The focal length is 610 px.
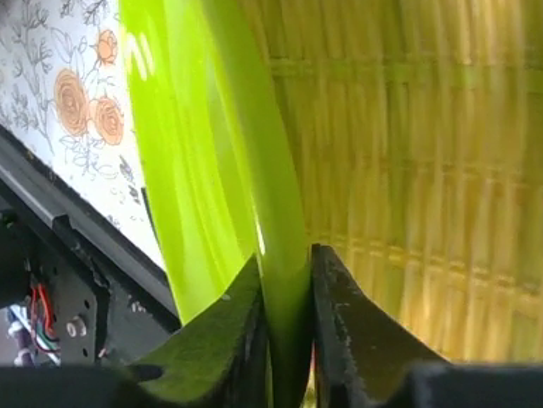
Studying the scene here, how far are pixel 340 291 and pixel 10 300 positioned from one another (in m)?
0.371

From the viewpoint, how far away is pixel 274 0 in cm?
18.7

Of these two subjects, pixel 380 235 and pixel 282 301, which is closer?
pixel 282 301

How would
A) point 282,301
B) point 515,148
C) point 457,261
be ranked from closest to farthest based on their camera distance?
1. point 282,301
2. point 515,148
3. point 457,261

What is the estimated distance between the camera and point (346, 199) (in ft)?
0.631

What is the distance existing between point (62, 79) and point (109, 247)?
0.102 m

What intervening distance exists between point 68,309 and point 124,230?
0.100m

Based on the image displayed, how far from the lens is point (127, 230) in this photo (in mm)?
346

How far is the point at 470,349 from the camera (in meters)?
0.166

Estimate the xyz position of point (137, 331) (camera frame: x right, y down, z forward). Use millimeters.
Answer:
(-78, 74, 365)

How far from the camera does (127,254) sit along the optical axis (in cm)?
35.7

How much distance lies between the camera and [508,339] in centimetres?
15.5

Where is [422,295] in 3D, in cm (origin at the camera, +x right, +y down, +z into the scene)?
(4.4, 2.7, 17.7)

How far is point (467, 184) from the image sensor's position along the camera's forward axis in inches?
6.28

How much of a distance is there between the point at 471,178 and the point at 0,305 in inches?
14.25

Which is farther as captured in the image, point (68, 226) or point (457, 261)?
point (68, 226)

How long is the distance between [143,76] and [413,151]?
0.330 feet

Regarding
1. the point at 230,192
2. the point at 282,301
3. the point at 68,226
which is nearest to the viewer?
the point at 282,301

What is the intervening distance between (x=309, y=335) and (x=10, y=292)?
34.8cm

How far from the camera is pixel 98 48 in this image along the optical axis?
0.323 m

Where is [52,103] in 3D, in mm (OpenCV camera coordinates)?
(-132, -61, 375)

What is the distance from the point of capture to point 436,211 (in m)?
0.169

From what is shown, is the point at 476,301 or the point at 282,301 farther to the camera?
the point at 476,301
